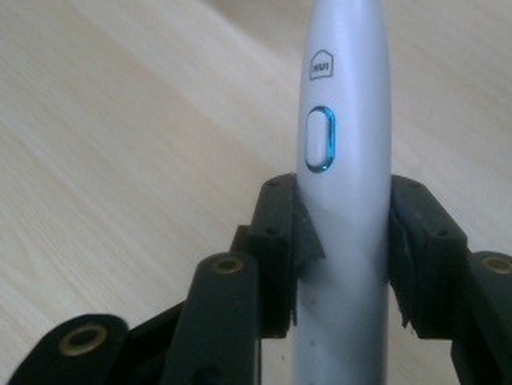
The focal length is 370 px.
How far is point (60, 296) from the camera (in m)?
0.205
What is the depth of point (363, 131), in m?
0.088
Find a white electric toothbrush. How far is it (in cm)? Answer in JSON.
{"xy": [344, 122], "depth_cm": 8.8}
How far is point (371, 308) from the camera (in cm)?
8.9
